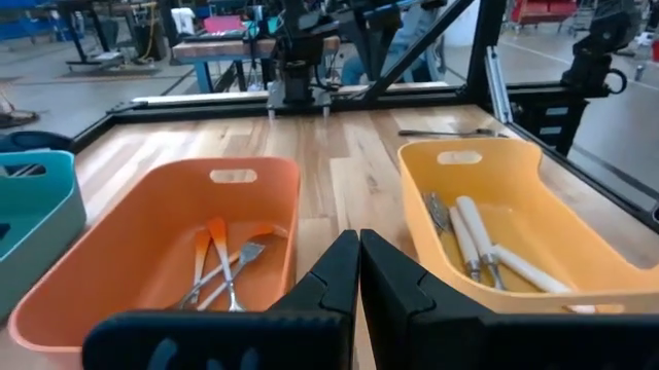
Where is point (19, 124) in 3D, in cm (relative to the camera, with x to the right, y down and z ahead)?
(-287.1, -57.9, 303.0)

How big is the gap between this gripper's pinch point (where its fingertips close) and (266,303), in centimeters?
19.0

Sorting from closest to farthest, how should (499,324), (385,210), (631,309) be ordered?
1. (499,324)
2. (631,309)
3. (385,210)

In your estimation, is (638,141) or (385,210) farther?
(638,141)

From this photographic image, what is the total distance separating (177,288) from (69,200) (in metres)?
0.16

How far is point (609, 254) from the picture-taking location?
0.26 metres

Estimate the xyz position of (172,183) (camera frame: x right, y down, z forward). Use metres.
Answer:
(-0.158, -0.004, 0.329)

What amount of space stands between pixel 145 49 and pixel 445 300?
556.8 cm

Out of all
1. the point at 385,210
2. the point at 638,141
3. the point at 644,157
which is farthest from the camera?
the point at 638,141

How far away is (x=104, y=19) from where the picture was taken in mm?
4378

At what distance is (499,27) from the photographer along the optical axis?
607mm

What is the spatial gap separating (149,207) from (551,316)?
0.33 meters

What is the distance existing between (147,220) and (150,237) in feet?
0.05

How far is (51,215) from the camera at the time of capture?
1.023ft

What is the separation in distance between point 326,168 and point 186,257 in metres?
0.23

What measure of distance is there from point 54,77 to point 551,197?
569.2cm

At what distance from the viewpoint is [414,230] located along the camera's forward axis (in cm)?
31.9

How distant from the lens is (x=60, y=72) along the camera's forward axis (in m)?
4.38

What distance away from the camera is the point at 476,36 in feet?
2.04

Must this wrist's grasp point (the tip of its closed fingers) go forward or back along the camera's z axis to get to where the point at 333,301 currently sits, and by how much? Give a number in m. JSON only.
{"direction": "back", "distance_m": 0.049}

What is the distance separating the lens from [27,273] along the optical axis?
0.29m

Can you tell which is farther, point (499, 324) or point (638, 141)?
point (638, 141)

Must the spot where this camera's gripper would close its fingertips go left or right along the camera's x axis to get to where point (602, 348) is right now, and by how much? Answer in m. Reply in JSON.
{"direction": "right", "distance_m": 0.020}

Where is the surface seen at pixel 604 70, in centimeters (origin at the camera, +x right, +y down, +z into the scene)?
(57.4, -24.7, 69.3)

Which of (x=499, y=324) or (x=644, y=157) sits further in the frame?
(x=644, y=157)

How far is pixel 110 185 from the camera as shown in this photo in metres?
0.45

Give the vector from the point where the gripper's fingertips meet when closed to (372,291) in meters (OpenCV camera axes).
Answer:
(0.000, 0.007, -0.026)
